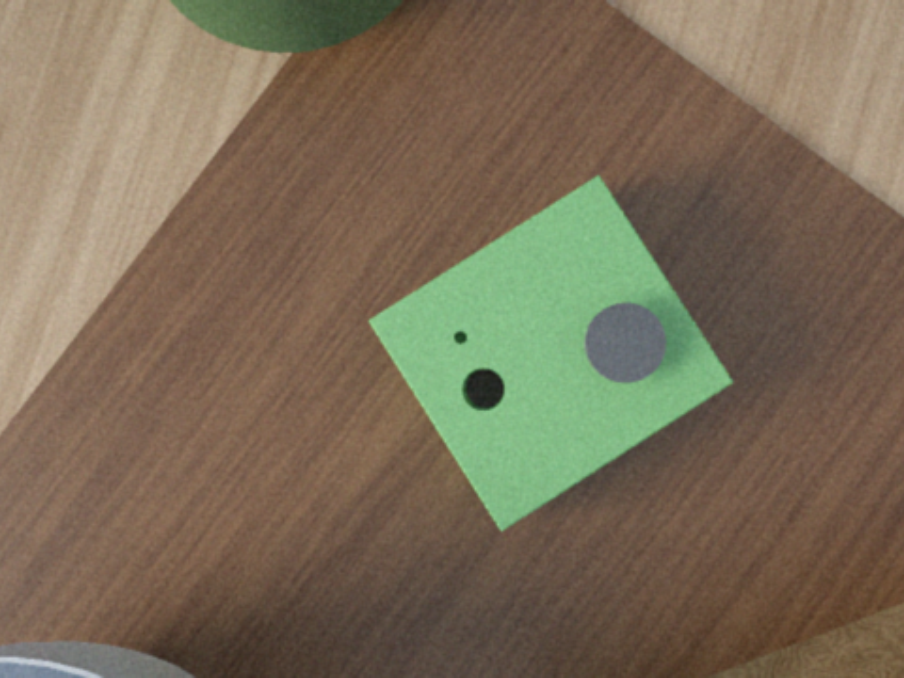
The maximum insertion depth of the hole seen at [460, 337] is 0.006 metres.
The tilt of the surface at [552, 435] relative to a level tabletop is 0 deg.
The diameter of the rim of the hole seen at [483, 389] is 0.013 metres.
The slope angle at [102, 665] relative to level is 84 deg.
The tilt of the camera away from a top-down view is 4 deg.
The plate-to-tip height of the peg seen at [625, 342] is 0.006 metres.
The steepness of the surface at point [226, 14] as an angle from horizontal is 90 deg.
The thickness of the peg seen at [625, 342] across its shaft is 0.024 metres.
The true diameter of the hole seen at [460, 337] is 0.004 metres.
